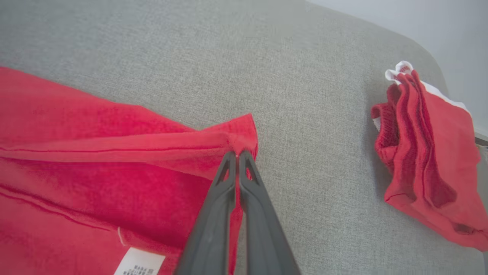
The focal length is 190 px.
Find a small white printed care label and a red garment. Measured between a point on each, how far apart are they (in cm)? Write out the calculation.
Small white printed care label: pixel (141, 262), depth ≈ 11.4 cm
Red garment: pixel (426, 148), depth ≈ 15.1 cm
Gap across the image ≈ 22.8 cm
Depth gap = 15.1 − 11.4 = 3.7 cm
Straight-line distance = √(gap across the image² + depth gap²) = √(22.8² + 3.7²) = 23.1 cm
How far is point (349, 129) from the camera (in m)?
0.200
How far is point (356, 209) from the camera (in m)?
0.174
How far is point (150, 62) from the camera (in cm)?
18.4
